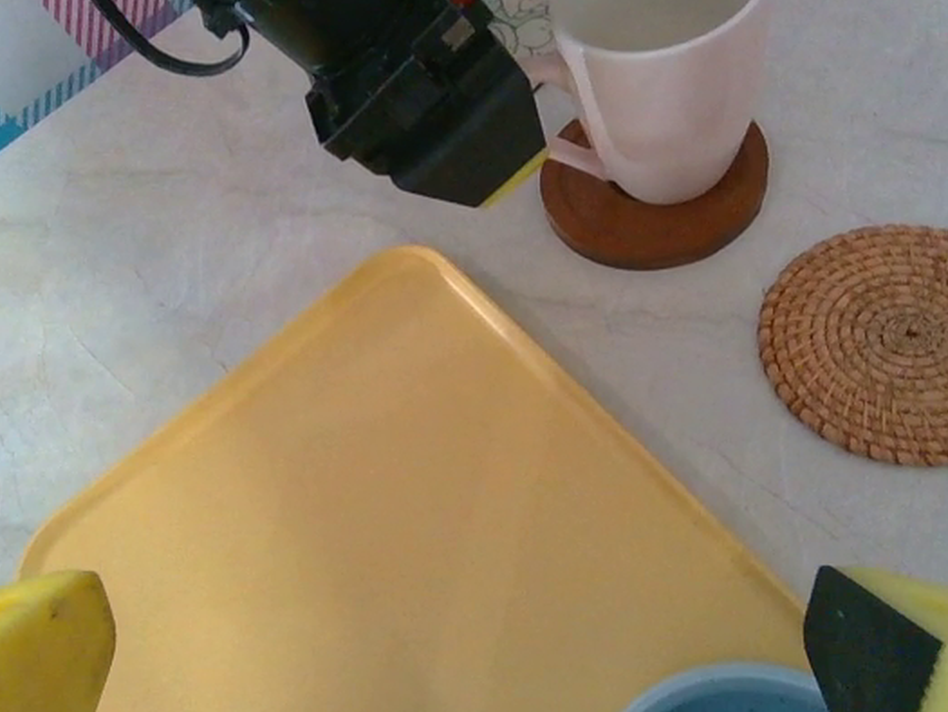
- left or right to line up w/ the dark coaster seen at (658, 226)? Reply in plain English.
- From the hand's current position, the dark coaster seen at (658, 226) is to the right.
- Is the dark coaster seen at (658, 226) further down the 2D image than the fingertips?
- No.
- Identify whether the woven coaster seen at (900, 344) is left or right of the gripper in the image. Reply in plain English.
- To line up with the woven coaster seen at (900, 344), the gripper must shift right.
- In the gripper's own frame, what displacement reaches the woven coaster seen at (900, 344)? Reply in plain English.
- The hand-frame displacement from the fingertips to the woven coaster seen at (900, 344) is 17.6 centimeters to the right, 5.2 centimeters down and 18.1 centimeters forward.
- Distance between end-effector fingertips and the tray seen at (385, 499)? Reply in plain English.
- The tray seen at (385, 499) lies roughly 22.8 centimeters from the fingertips.
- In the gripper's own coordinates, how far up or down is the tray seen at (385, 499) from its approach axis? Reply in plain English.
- For the arm to point straight at the tray seen at (385, 499), its up/down shift in the gripper's frame is 13.1 centimeters down.
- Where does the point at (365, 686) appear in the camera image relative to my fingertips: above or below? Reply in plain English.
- The point at (365, 686) appears below the fingertips in the camera image.
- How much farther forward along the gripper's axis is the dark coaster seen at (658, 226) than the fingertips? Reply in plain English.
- Looking down the gripper's axis, the fingertips are behind the dark coaster seen at (658, 226) by 25.4 centimeters.
